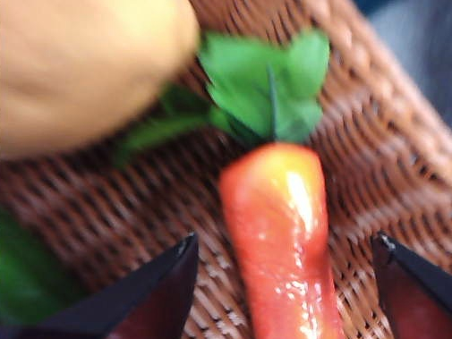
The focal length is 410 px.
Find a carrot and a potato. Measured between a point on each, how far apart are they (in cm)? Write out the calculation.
Carrot: pixel (280, 255), depth ≈ 11.3 cm
Potato: pixel (84, 40), depth ≈ 11.6 cm
Offset in the image plane ≈ 8.2 cm
Depth offset = 11.6 - 11.3 = 0.3 cm
Distance = sqrt(offset in the image plane^2 + depth offset^2) = sqrt(8.2^2 + 0.3^2) = 8.2 cm
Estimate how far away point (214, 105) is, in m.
0.15
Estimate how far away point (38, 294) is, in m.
0.13
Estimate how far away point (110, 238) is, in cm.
16.1
